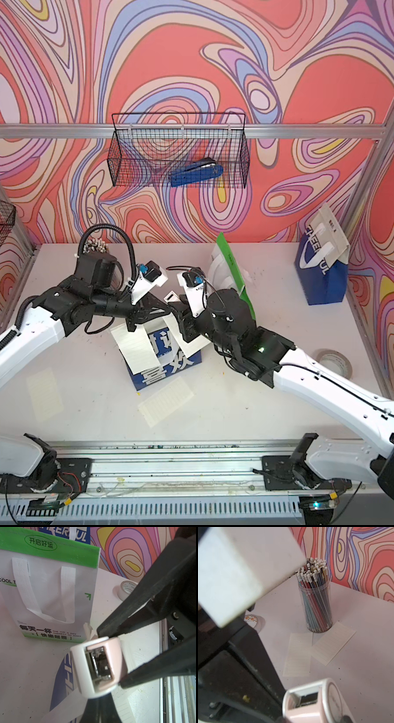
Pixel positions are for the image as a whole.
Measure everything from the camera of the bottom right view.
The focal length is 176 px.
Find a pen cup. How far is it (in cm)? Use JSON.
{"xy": [316, 604], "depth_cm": 47.2}
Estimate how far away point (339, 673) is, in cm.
44.0
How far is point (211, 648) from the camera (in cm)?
10.3
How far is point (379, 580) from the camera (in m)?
0.600
